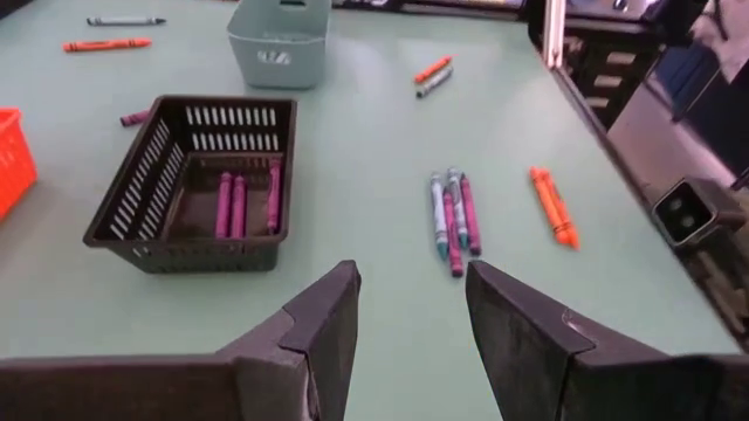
Q: Where does the orange bin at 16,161 sit laterally compared with the fingertips?
A: left by 281 millimeters
Q: How far must the arm move sideways so the gripper is aligned with the purple crayon at 225,187?
A: left by 137 millimeters
Q: how far do I still have to push forward to be even with the orange bin
A: 179 millimeters
Q: Estimate how much forward motion is left before the fingertips draw even with the purple crayon at 225,187.
A: 204 millimeters
